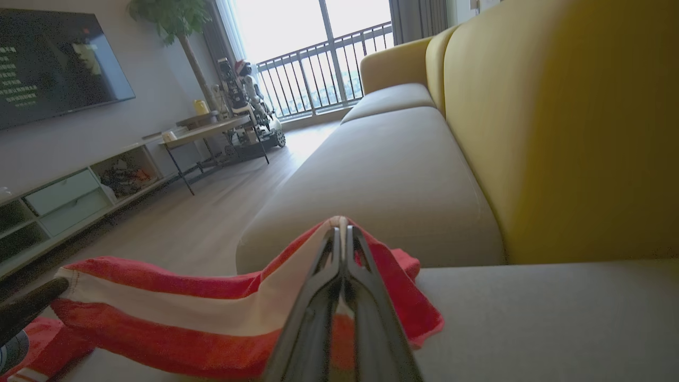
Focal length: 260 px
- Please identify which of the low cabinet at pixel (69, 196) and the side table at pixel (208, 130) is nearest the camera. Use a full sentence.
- In the comparison between the low cabinet at pixel (69, 196) and the side table at pixel (208, 130), the closer to the camera is the low cabinet.
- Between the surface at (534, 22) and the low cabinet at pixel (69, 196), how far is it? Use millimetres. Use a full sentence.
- A string stretched from the low cabinet at pixel (69, 196) to the surface at (534, 22) would measure 2420 mm.
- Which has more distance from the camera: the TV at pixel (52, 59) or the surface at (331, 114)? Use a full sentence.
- For the surface at (331, 114) versus the TV at pixel (52, 59), the deeper object is the surface at (331, 114).
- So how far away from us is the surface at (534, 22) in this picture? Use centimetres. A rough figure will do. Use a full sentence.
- The distance between the lens and the surface at (534, 22) is 32 cm.
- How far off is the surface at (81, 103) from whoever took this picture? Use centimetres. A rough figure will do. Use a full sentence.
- The surface at (81, 103) appears at a camera distance of 195 cm.
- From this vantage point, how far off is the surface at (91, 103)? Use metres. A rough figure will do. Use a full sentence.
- The range from the camera to the surface at (91, 103) is 2.02 m.
